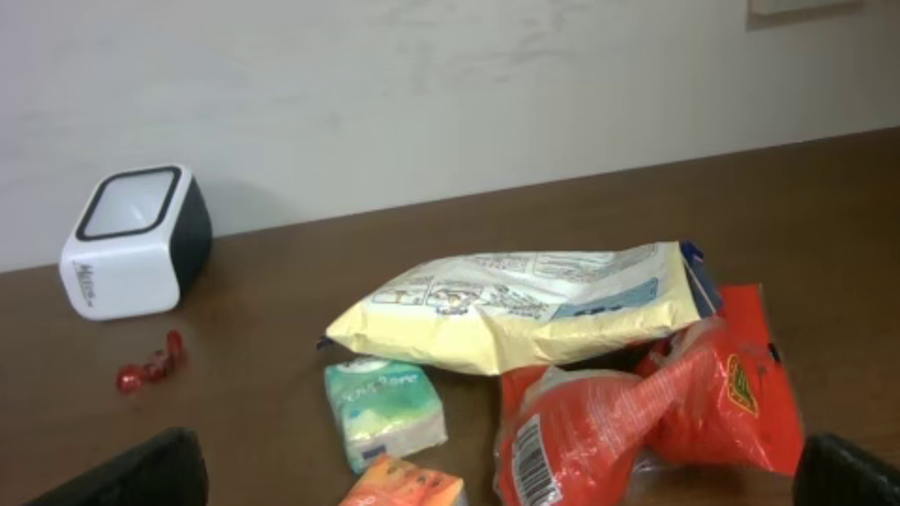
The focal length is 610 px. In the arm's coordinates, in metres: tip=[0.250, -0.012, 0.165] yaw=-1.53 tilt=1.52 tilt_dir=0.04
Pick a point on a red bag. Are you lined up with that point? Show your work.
Red bag: pixel (734, 426)
Going straight down, the gripper lands: below the image
Gap right in the image ≈ 0.083 m
Gap up in the image ≈ 0.120 m
Image right, in the arm's axes = (cos(yaw), sin(yaw)) = (cos(-1.53), sin(-1.53)) = (0.041, -0.999)
Image up, in the arm's axes = (-sin(yaw), cos(yaw)) = (0.999, 0.041)
Move = gap right · image right + gap up · image up = 0.083 · (0.041, -0.999) + 0.120 · (0.999, 0.041) = (0.123, -0.078) m
New position = tip + move = (0.250, -0.012) + (0.123, -0.078) = (0.373, -0.090) m
Length of the move = √(0.123² + (-0.078)²) = 0.146 m
Lined up (within 0.02 m)? 0.146 ≥ 0.02, so no
